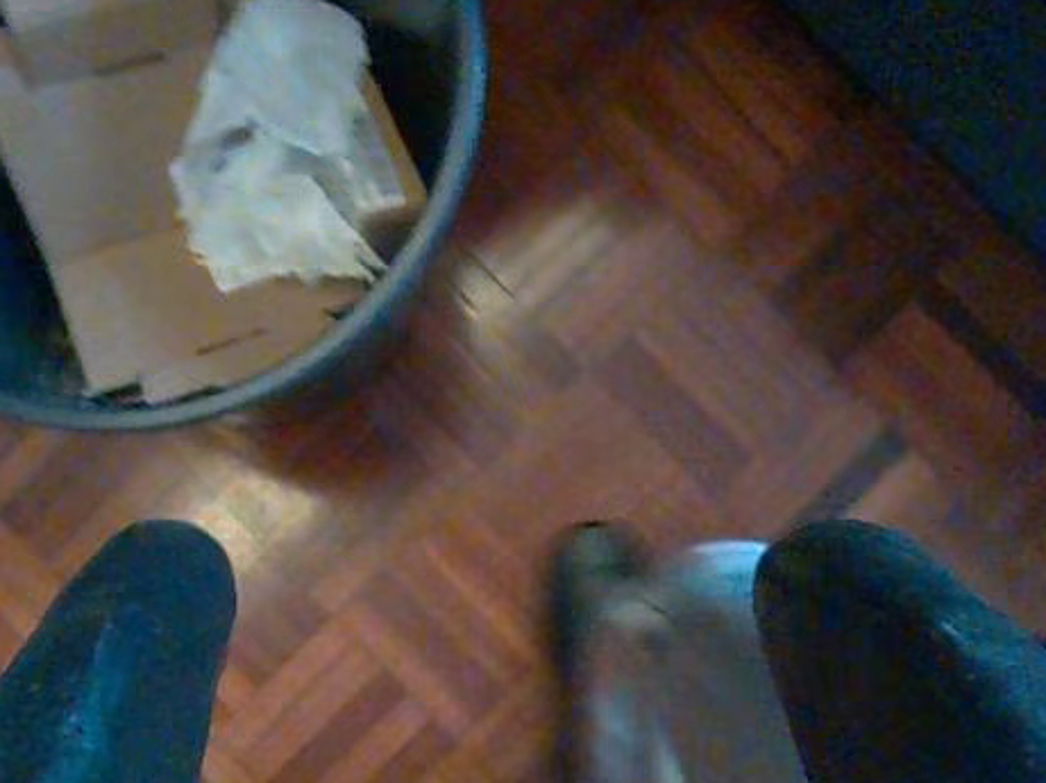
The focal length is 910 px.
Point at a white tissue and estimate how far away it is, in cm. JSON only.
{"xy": [282, 105], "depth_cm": 46.6}
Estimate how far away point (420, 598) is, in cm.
62.5
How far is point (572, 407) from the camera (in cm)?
62.1
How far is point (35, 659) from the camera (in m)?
0.07
